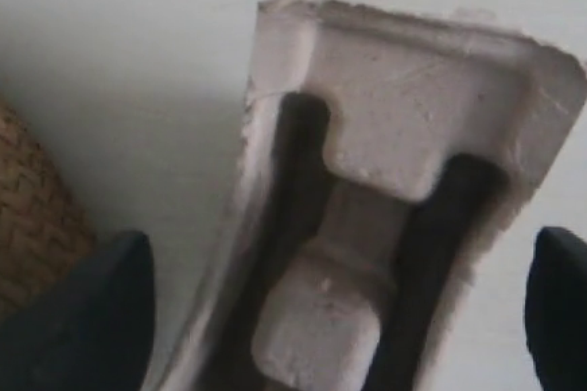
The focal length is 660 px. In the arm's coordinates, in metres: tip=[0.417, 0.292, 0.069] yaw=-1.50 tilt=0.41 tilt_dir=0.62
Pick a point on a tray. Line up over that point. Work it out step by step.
Tray: at (387, 209)
Where the gripper would land: (367, 243)
Error right in the picture ≈ 0.005 m
Error up in the picture ≈ 0.008 m
Picture right, in the arm's axes = (cos(yaw), sin(yaw)) = (cos(-1.50), sin(-1.50)) = (0.071, -0.997)
Picture up, in the arm's axes = (-sin(yaw), cos(yaw)) = (0.997, 0.071)
Move = error right · picture right + error up · picture up = 0.005 · (0.071, -0.997) + 0.008 · (0.997, 0.071) = (0.008, -0.004) m
New position = tip + move = (0.417, 0.292) + (0.008, -0.004) = (0.425, 0.288) m
Distance to move = √(0.008² + (-0.004)²) = 0.009 m
Lined up already (within 0.02 m)? 0.009 < 0.02, so yes
